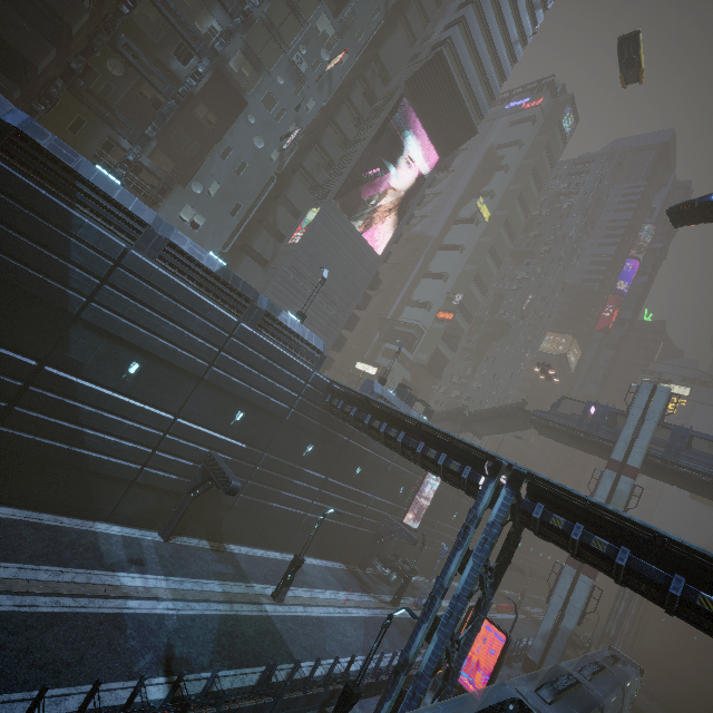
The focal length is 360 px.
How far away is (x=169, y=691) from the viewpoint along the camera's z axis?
10750 mm

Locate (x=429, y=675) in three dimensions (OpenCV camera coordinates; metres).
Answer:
(2.68, 11.70, 13.07)

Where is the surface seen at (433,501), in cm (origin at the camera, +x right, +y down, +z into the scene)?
(797, 1496, 3669)

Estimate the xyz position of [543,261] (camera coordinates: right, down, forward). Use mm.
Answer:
(39389, -20106, 75250)

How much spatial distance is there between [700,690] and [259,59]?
396 ft

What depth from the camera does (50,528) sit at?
15.2 m

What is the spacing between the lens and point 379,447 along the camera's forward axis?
29.1 meters

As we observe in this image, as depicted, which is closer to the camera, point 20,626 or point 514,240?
point 20,626

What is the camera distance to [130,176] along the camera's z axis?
25969mm

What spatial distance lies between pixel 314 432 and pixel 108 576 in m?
12.9

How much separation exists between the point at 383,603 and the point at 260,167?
36298 millimetres

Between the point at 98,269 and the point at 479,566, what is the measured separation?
19.7 metres

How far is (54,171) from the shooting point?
1407cm

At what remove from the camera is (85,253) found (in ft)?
48.3

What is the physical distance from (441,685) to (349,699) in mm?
5042

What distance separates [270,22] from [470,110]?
21.9 m

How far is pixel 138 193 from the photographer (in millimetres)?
25672

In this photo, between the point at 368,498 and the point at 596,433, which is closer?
the point at 368,498

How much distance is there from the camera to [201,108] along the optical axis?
30.9 m

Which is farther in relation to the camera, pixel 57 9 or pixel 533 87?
pixel 533 87

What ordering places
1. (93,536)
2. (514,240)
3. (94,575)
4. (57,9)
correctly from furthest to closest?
1. (514,240)
2. (57,9)
3. (93,536)
4. (94,575)

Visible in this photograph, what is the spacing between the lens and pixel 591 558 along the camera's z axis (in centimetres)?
1212

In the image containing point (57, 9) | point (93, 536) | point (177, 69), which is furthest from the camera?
point (177, 69)
